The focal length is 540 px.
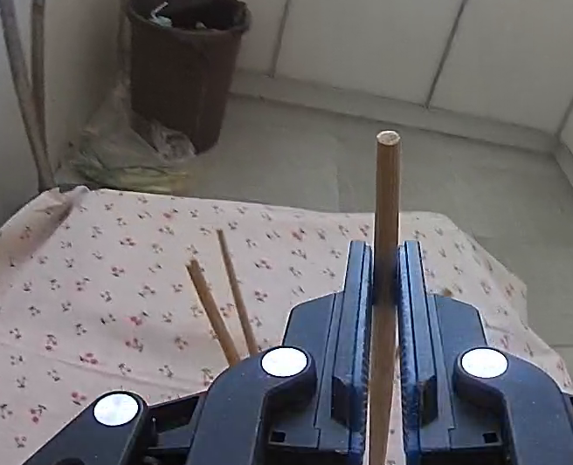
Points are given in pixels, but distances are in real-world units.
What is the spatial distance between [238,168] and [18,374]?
76.9 cm

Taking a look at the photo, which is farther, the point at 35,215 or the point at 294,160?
the point at 294,160

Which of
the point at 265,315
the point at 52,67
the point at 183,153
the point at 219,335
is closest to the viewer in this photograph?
the point at 219,335

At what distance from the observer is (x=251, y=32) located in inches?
47.75

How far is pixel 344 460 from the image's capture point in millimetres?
72

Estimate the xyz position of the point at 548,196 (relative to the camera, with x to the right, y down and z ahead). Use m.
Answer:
(0.675, -0.077, 1.277)

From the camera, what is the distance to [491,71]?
4.075 ft

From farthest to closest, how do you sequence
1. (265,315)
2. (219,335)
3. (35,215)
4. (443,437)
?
(35,215)
(265,315)
(219,335)
(443,437)

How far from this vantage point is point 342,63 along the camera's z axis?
4.127 ft

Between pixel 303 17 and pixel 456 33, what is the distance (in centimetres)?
37.2

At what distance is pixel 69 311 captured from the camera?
0.506 m

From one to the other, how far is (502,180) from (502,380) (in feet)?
4.409

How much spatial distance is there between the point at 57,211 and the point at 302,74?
83.3cm

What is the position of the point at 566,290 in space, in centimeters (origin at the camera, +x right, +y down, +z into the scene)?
(57.9, 14.2, 102.7)

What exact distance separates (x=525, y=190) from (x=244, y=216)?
3.023 ft

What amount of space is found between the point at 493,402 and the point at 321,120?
51.54 inches

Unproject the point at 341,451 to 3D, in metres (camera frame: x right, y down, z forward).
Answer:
(0.006, 0.031, 0.072)

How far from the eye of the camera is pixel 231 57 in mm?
1027

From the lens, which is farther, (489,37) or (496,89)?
(496,89)

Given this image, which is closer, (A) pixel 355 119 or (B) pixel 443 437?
(B) pixel 443 437

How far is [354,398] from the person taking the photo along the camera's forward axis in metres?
0.080

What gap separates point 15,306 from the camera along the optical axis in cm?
49.1

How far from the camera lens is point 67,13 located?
2.865ft
